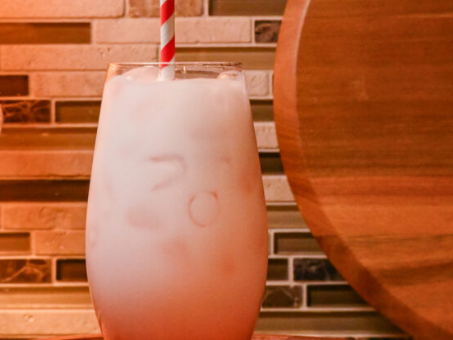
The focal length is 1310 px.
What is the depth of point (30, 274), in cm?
80.6
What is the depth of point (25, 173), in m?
0.807
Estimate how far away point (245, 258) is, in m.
0.603
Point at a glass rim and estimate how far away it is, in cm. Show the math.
Pixel: (175, 64)
Opposite edges: (108, 64), (241, 64)
Span in pixels = 241 - 108 = 133 px
True span ≈ 6.3 cm
Distance = focal length · true span / span in pixels = 1310 · 6.3 / 133 = 62.1 cm
